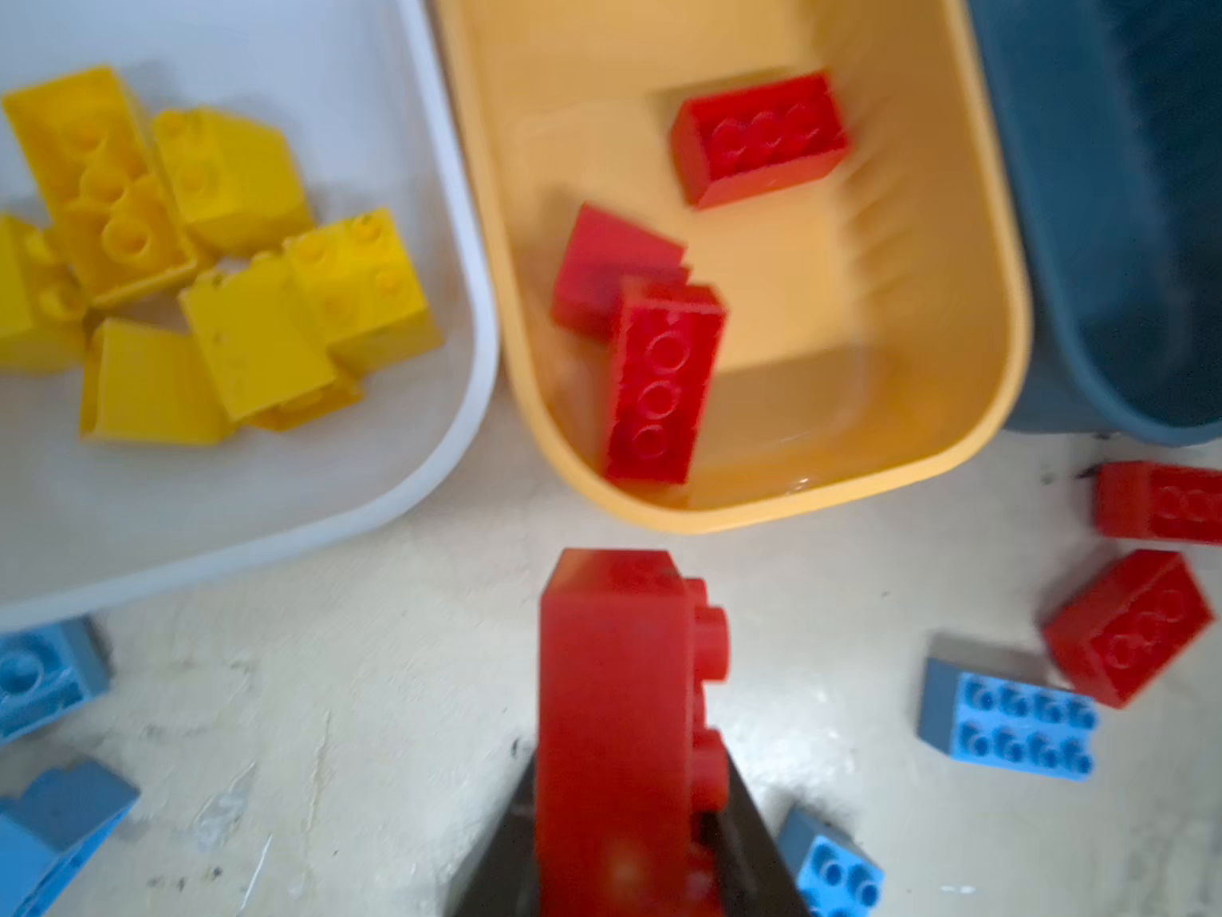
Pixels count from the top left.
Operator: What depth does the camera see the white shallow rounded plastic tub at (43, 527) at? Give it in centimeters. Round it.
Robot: 17 cm
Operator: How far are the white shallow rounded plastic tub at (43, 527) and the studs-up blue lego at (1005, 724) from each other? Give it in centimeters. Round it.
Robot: 35 cm
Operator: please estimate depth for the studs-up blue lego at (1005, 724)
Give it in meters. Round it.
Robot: 0.21 m
